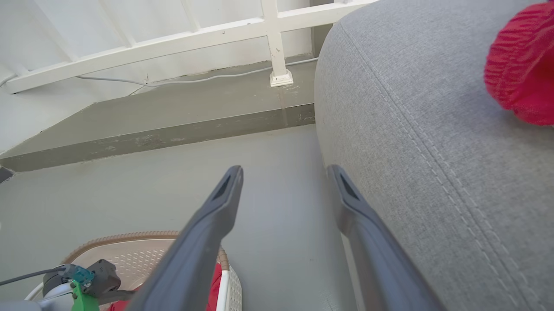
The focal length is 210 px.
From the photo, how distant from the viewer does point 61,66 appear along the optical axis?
58.1 cm

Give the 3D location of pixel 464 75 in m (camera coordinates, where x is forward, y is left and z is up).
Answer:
(0.146, -0.134, 0.057)

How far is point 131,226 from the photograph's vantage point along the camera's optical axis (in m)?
0.501

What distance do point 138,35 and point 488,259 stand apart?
1.026 m

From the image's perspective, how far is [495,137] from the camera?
11.4 centimetres

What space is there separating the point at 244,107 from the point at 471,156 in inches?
21.85

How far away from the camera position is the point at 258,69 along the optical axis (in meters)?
0.762

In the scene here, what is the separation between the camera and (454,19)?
0.623 feet

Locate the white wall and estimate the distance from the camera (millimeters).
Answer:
(216,54), 822 millimeters

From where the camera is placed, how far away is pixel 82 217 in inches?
21.35

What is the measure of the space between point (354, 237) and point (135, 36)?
992 millimetres

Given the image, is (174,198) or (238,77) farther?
(238,77)

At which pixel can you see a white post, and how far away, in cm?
(277,47), 59.0 cm

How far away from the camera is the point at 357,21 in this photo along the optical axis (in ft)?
0.881

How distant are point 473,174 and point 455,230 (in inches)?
1.26

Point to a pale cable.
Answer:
(194,81)

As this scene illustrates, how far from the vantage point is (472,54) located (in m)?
0.155

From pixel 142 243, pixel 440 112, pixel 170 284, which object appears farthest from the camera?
pixel 142 243

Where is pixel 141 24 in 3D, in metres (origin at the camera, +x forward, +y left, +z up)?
(0.736, 0.483, 0.468)

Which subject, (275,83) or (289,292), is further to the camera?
(275,83)

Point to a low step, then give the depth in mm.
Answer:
(164, 138), 637 mm
